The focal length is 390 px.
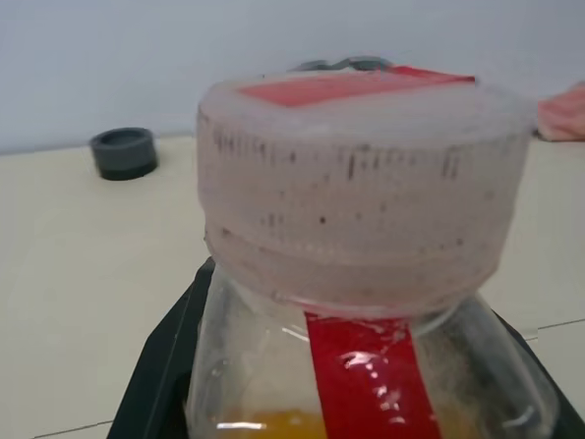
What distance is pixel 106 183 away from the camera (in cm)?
40.3

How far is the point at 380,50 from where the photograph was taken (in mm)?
508

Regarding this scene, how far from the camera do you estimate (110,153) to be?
0.390 m

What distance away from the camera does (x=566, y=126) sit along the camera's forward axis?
452mm

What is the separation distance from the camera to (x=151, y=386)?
0.198 feet

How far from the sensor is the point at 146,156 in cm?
40.6

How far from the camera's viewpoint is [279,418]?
0.060m

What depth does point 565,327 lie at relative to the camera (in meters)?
0.222

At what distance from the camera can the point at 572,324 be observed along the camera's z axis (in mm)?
224
